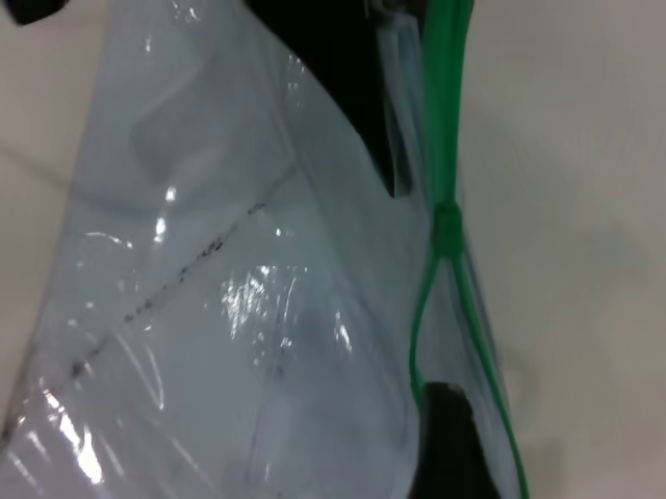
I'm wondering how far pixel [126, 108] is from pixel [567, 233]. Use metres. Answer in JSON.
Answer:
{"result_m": 0.229}
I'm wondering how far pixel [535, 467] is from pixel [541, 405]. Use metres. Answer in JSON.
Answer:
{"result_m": 0.028}
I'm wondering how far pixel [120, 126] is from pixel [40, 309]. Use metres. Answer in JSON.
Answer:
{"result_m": 0.095}
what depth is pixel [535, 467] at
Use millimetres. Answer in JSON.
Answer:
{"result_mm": 299}
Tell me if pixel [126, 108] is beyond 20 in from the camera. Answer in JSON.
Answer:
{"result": false}
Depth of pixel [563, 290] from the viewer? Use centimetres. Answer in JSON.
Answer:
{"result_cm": 31.6}
